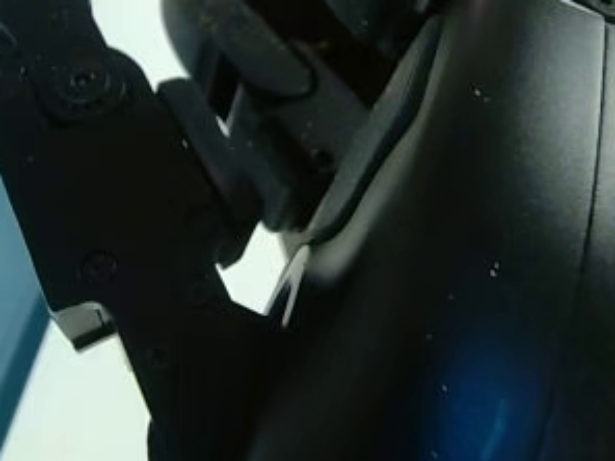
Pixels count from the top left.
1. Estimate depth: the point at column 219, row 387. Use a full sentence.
From the viewpoint of this photo, the point at column 219, row 387 is 6.9 cm away.
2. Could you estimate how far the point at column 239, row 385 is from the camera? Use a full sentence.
The point at column 239, row 385 lies at roughly 6.9 cm from the camera.
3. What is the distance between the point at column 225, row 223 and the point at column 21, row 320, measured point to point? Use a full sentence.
Measured point to point, the point at column 225, row 223 and the point at column 21, row 320 are 31.1 cm apart.
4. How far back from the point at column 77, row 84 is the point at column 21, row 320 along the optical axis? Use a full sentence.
The range offset of the point at column 21, row 320 beyond the point at column 77, row 84 is 27.0 cm.
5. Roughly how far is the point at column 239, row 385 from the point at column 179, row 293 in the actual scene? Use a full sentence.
The point at column 239, row 385 and the point at column 179, row 293 are 1.2 cm apart.
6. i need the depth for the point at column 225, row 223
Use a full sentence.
The camera is separated from the point at column 225, row 223 by 7.6 cm.
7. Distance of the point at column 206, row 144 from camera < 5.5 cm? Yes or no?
no
